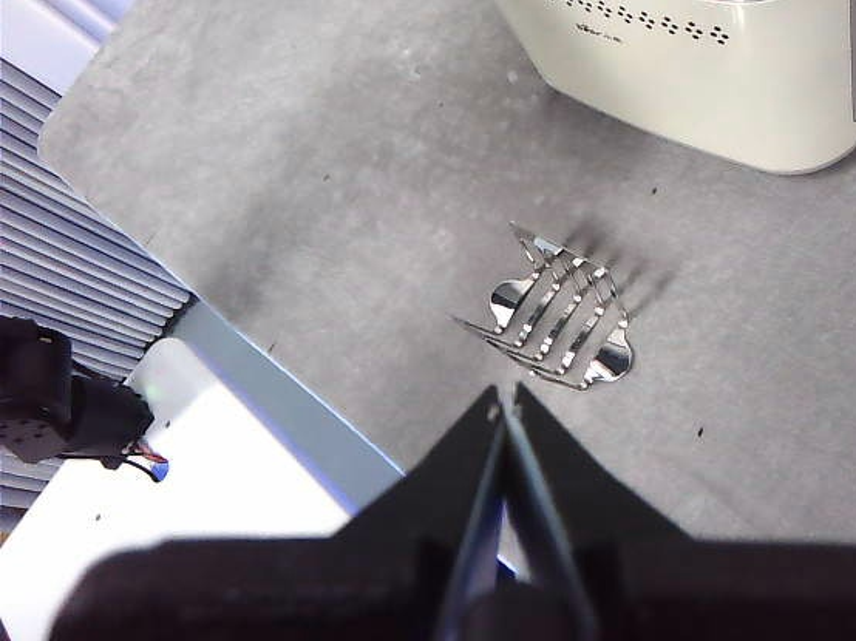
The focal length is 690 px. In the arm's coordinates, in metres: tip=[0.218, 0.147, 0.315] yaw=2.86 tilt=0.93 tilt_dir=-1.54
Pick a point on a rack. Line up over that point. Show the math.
Rack: at (553, 312)
Spot straight below the gripper: (714, 579)
Gap right in the picture ≈ -0.082 m
Gap up in the picture ≈ 0.165 m
Picture right, in the arm's axes = (cos(yaw), sin(yaw)) = (cos(2.86), sin(2.86)) = (-0.961, 0.278)
Picture up, in the arm's axes = (-sin(yaw), cos(yaw)) = (-0.278, -0.961)
Move = gap right × picture right + gap up × picture up = -0.082 × (-0.961, 0.278) + 0.165 × (-0.278, -0.961) = (0.033, -0.181) m
Target = tip + move = (0.218, 0.147) + (0.033, -0.181) = (0.251, -0.034) m
Distance to move = √(0.033² + (-0.181)²) = 0.184 m
Already lined up (within 0.02 m)? 0.184 ≥ 0.02, so no
